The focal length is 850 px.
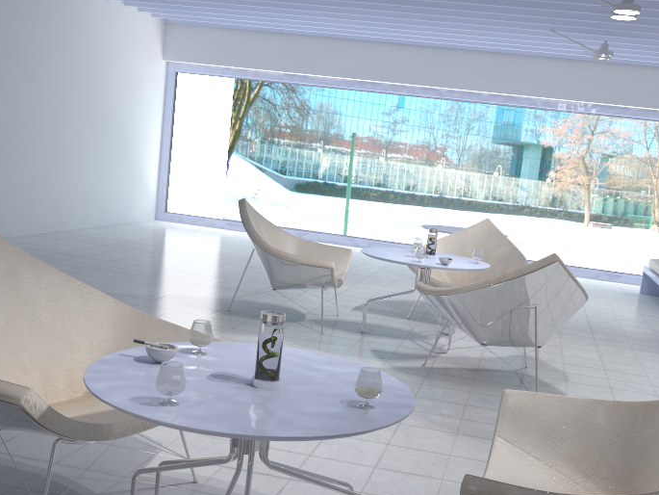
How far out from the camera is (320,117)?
12.2 meters

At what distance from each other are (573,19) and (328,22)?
286 centimetres

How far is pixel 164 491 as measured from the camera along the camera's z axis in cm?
271

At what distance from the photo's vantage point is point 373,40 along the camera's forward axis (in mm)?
10141

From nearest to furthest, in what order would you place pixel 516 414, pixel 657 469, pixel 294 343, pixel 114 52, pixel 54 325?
pixel 657 469
pixel 516 414
pixel 54 325
pixel 294 343
pixel 114 52

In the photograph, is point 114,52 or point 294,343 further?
point 114,52

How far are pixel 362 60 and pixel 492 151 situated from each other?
8.25 feet

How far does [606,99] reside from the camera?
959 centimetres

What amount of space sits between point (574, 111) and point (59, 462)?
8232 millimetres

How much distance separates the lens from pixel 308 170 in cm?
1232

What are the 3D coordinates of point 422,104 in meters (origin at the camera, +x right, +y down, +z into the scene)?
(1.29, -1.97, 11.85)

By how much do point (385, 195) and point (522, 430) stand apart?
31.8 ft

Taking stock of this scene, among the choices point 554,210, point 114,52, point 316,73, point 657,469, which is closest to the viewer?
point 657,469

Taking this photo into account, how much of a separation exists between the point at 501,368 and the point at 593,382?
0.52 metres

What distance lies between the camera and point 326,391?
2.13 m

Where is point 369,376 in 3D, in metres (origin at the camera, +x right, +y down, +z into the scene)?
(0.10, 0.30, 2.00)

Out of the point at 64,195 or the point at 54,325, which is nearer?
the point at 54,325

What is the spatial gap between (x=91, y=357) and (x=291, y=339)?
229cm

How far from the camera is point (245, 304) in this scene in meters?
6.02

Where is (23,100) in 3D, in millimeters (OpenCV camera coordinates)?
(-2832, -1354, 8109)

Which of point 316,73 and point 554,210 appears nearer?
point 316,73

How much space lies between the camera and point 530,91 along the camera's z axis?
978 cm

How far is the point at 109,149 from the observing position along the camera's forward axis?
9.77 meters
